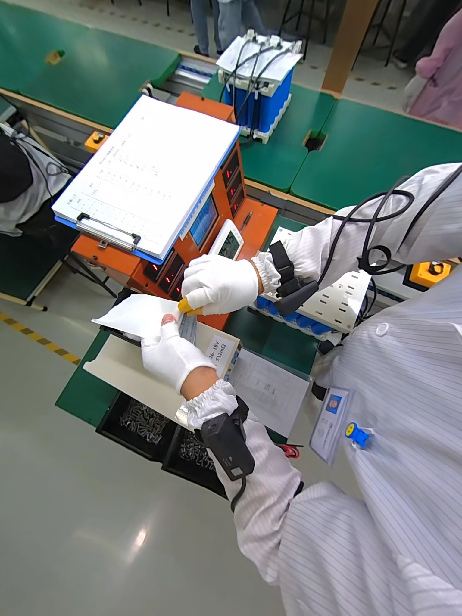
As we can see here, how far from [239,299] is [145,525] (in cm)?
217.0

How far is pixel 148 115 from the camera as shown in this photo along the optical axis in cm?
41.5

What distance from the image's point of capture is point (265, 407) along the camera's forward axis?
1.854ft

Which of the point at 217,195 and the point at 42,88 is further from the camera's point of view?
the point at 42,88

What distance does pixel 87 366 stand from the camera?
522 mm

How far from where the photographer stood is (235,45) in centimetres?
66.0

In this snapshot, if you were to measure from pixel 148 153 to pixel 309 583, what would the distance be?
603mm

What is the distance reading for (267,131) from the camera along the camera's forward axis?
0.770m

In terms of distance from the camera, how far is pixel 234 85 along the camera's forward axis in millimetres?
646

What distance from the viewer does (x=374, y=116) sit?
0.777m

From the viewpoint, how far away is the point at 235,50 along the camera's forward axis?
653 mm

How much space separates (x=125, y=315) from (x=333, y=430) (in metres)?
0.342

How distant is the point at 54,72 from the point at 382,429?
2.236 metres

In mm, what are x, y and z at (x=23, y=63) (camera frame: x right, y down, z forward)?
(-1218, -1436, 1264)

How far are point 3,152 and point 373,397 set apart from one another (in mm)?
1331

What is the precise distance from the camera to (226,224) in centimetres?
52.7

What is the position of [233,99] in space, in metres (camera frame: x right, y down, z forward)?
(0.008, -0.659, 0.678)

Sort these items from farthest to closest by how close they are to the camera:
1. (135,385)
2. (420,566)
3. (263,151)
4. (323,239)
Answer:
(263,151)
(135,385)
(323,239)
(420,566)

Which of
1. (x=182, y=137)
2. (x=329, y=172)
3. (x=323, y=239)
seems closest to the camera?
(x=323, y=239)

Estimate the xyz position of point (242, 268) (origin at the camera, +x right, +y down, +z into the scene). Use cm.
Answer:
(1.7, -6.2, 33.2)

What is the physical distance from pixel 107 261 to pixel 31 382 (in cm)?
150.7

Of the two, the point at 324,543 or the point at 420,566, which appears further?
the point at 324,543

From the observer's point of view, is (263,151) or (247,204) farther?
(263,151)
